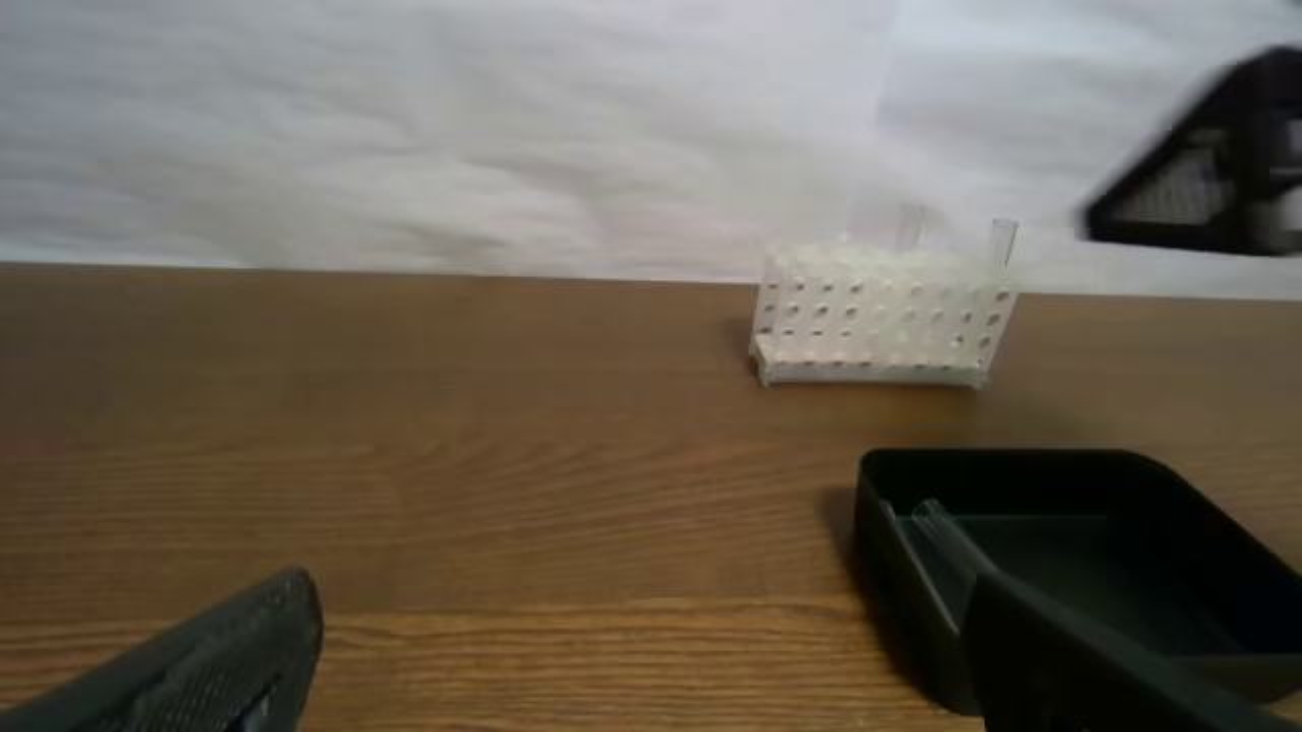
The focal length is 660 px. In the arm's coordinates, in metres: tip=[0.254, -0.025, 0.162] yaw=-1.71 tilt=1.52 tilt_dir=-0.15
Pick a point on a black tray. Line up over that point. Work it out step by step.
Black tray: pixel (1087, 519)
Going straight down, the gripper lands: below the image
Error right in the image ≈ 0.270 m
Error up in the image ≈ 0.229 m
Image right, in the arm's axes = (cos(yaw), sin(yaw)) = (cos(-1.71), sin(-1.71)) = (-0.139, -0.990)
Image up, in the arm's axes = (-sin(yaw), cos(yaw)) = (0.990, -0.139)
Move = error right × image right + error up × image up = 0.270 × (-0.139, -0.990) + 0.229 × (0.990, -0.139) = (0.189, -0.299) m
New position = tip + move = (0.254, -0.025) + (0.189, -0.299) = (0.443, -0.324) m
Length of the move = √(0.189² + (-0.299)²) = 0.354 m
Lined up before the move (within 0.02 m)? 0.354 ≥ 0.02, so no
